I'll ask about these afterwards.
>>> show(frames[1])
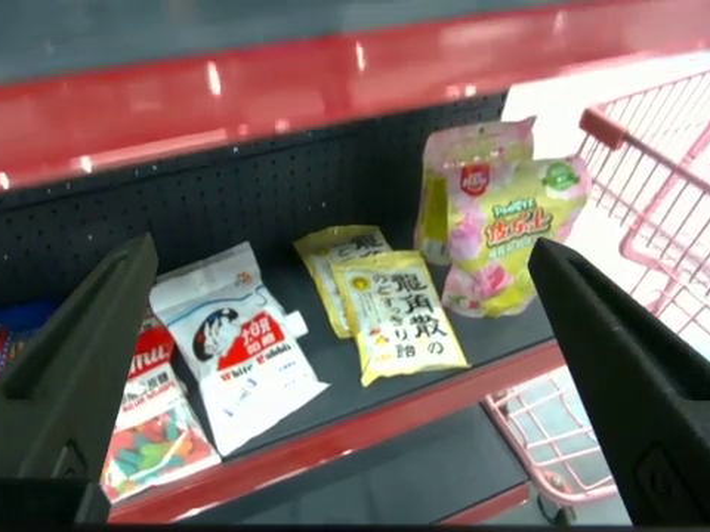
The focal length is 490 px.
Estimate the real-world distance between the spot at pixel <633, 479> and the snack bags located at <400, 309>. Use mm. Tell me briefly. I get 525 millimeters.
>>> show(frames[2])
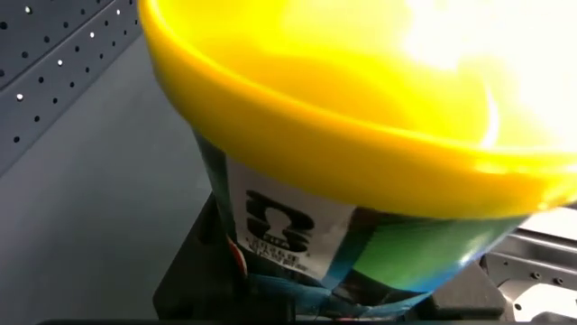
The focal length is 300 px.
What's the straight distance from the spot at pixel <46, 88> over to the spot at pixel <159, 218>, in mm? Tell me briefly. It's about 165 millimeters.
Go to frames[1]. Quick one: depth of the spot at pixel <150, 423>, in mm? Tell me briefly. It's 482 millimeters away.
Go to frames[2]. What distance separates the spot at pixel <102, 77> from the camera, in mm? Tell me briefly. Roughly 329 millimeters.
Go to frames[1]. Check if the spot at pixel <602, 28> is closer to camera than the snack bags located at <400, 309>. yes
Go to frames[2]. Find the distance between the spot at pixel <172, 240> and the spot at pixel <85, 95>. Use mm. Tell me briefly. 200 millimeters or so.
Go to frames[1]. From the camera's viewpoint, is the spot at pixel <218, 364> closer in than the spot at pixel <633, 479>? no
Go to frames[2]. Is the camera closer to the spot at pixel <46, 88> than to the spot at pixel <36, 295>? no
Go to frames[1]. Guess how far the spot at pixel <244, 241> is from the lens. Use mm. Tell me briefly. It's about 679 millimeters away.
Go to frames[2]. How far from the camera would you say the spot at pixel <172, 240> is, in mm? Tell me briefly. It's about 228 millimeters away.
